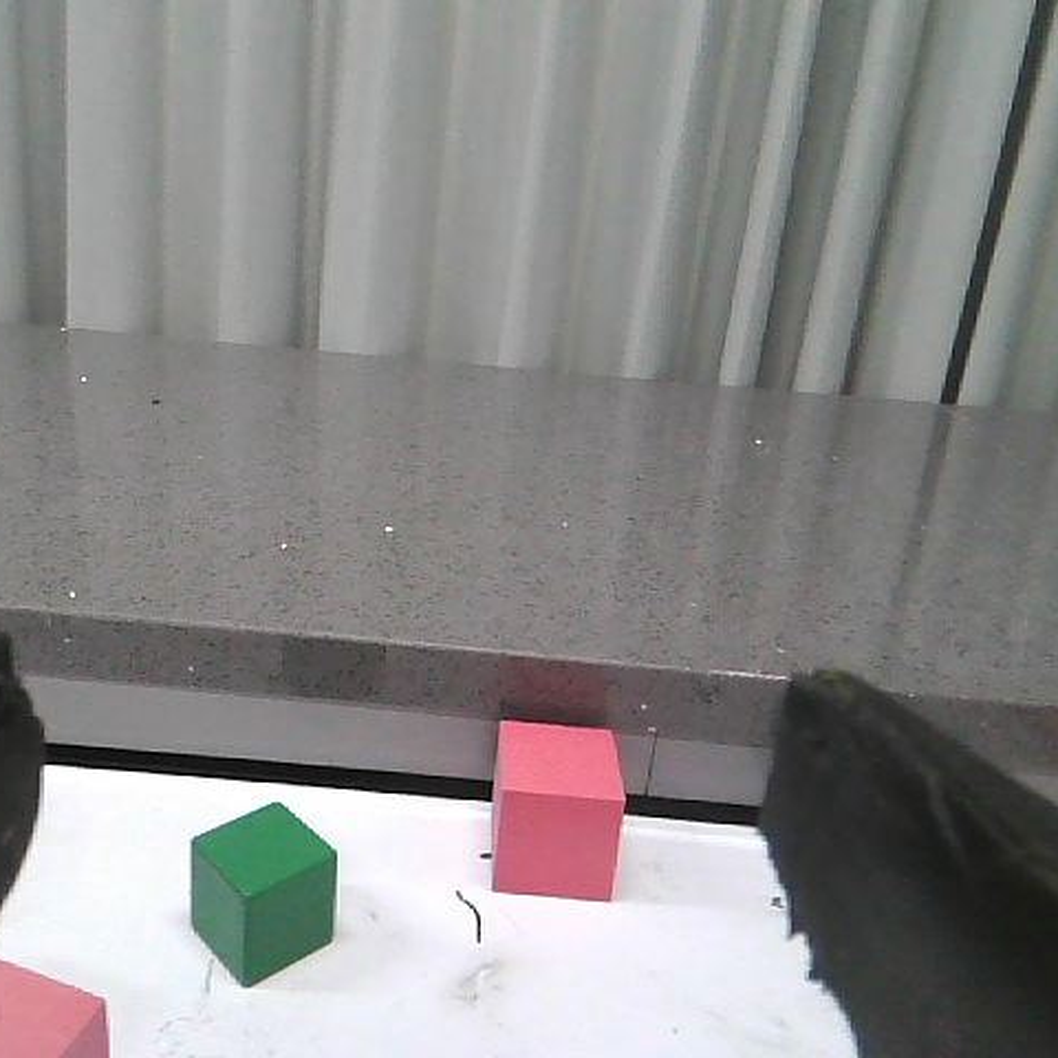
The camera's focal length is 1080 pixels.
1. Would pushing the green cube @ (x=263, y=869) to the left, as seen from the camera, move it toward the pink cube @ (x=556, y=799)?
no
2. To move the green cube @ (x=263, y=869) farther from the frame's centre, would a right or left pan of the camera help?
right
